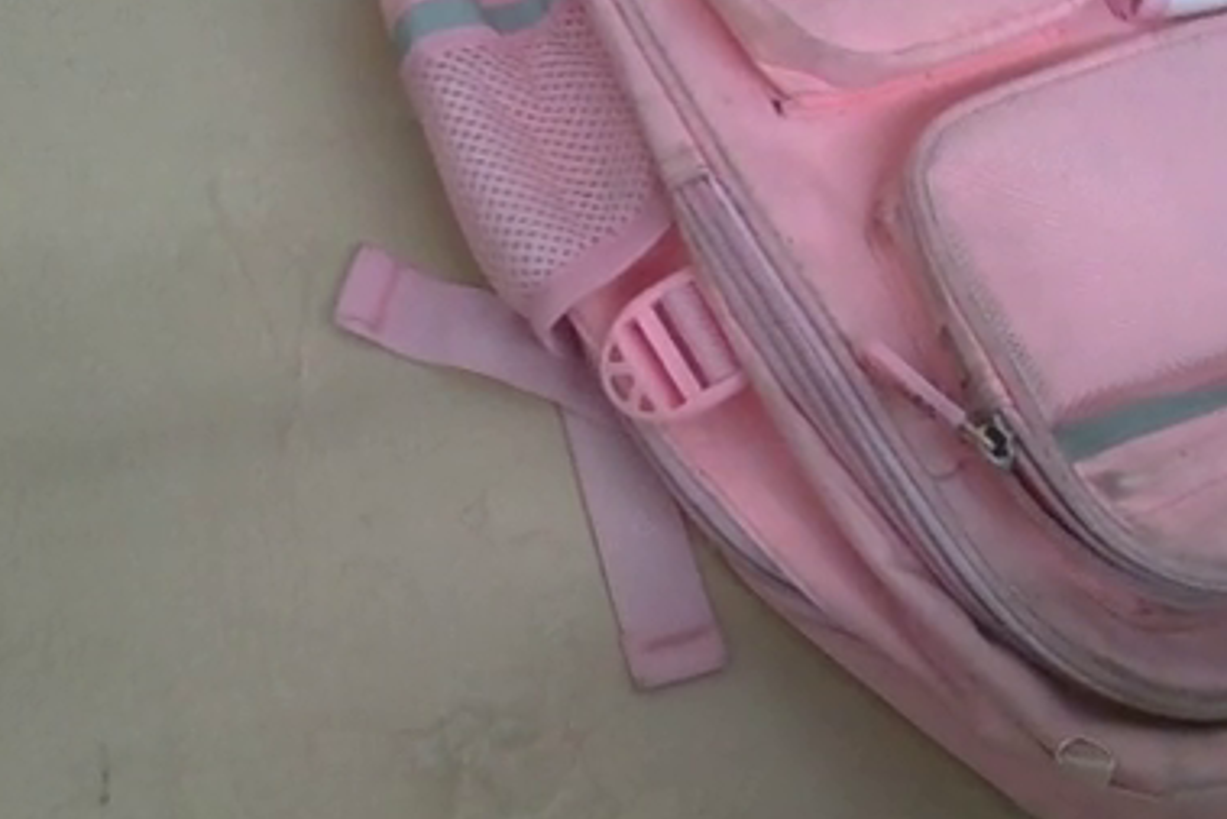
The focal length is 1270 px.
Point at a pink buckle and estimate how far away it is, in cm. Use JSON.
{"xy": [671, 370], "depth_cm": 31.7}
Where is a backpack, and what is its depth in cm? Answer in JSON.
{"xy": [1001, 208], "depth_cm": 31.0}
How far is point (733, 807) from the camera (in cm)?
32.5
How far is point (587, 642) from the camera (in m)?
0.33
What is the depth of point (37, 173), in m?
0.33
